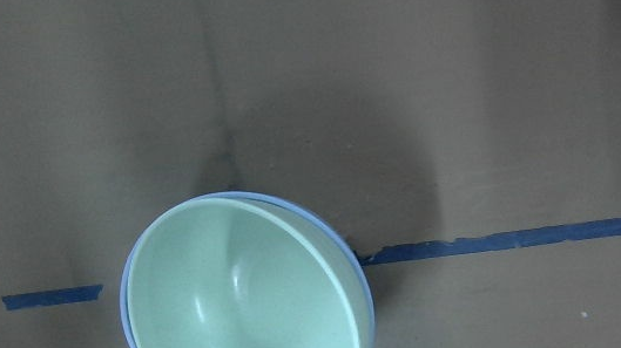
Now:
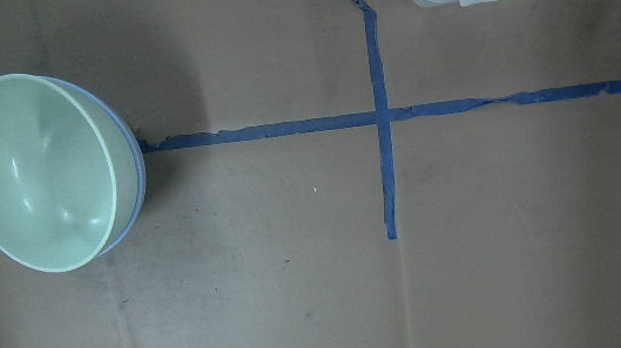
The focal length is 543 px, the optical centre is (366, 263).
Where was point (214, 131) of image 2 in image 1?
[450, 240]
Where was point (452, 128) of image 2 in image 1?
out of view
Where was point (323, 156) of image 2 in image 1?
[602, 271]
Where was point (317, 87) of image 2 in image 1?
[604, 178]
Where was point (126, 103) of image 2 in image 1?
[332, 204]
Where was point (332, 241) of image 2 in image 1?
out of view
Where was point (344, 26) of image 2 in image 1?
out of view
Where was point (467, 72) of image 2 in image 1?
out of view
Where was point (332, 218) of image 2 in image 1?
out of view
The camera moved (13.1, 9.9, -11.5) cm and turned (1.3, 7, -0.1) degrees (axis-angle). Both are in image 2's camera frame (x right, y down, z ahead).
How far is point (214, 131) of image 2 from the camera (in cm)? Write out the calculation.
Same point in image 1: (450, 240)
Lens distortion: small
Corrected for the turn = (450, 240) rotated by (-1.3, -7, 0.1) degrees = (383, 253)
Shift in x = 383 - 214 = 169 px
Pixels from centre = 383 - 366 = 17 px
Depth = (focal length * move right - pixels from centre * move ahead) / shift = (543 * 13.1 - 17 * (-11.5)) / 169 = (7113.3 - (-195.5)) / 169 = 7308.8 / 169 = 43.2 cm
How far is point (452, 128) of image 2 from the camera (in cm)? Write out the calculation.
Same point in image 1: out of view, so can't triangulate
Estimated depth: about 43.5 cm
